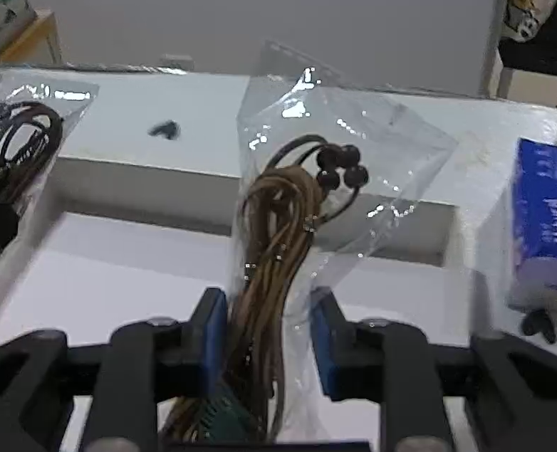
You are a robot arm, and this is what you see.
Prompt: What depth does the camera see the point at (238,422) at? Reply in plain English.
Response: The camera sees the point at (238,422) at a depth of 12.6cm.

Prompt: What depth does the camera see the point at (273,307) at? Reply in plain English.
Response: The camera sees the point at (273,307) at a depth of 12.9cm.

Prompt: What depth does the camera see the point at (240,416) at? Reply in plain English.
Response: The camera sees the point at (240,416) at a depth of 12.6cm.

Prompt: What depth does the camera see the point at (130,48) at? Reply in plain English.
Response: The camera sees the point at (130,48) at a depth of 124.8cm.

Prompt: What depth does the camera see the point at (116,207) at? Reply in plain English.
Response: The camera sees the point at (116,207) at a depth of 40.1cm.

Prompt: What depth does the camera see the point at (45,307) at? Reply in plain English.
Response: The camera sees the point at (45,307) at a depth of 35.0cm.

